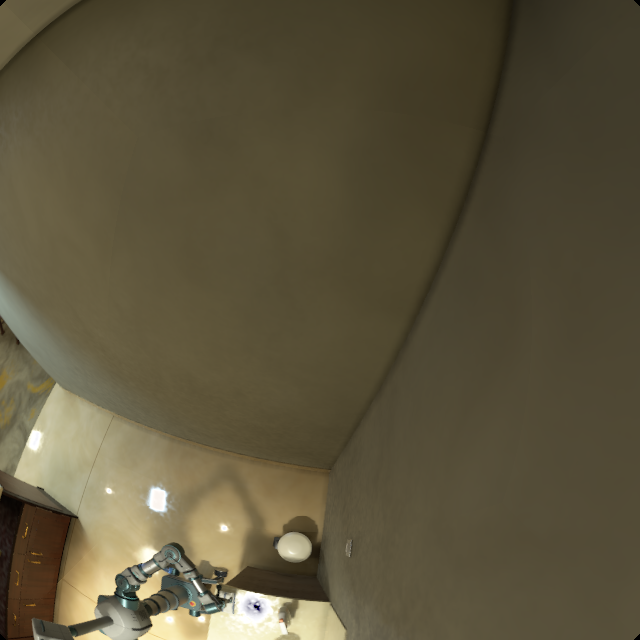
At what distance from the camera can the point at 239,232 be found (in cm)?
63.1

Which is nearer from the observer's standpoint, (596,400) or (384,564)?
(596,400)

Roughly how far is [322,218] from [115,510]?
2990 millimetres

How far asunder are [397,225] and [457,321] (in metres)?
0.252

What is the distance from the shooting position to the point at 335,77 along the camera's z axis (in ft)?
1.175

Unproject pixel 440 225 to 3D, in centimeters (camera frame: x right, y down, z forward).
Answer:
(27.8, -21.8, 55.4)

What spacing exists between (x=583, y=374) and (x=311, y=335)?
0.758 meters

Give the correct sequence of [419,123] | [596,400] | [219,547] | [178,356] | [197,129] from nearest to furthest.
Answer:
[596,400] → [419,123] → [197,129] → [178,356] → [219,547]

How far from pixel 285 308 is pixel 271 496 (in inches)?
80.07

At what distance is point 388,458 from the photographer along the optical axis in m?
0.767

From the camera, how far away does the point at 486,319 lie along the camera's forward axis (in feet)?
1.305

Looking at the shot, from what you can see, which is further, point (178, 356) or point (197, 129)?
point (178, 356)

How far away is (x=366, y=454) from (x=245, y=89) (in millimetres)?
1285

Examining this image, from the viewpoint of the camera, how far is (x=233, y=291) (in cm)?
77.6

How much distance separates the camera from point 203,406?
1462mm

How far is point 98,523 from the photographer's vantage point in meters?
1.416

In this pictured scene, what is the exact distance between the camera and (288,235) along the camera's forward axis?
626 millimetres

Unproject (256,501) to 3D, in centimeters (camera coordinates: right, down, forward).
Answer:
(-56.0, 160.0, 196.4)

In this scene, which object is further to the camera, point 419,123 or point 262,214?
point 262,214

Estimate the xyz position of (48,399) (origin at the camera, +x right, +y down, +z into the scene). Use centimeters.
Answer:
(-351.9, 103.0, 211.4)

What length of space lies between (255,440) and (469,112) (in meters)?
2.054

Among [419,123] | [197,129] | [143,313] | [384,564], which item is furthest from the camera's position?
[143,313]

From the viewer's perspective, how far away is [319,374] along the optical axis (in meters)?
1.036
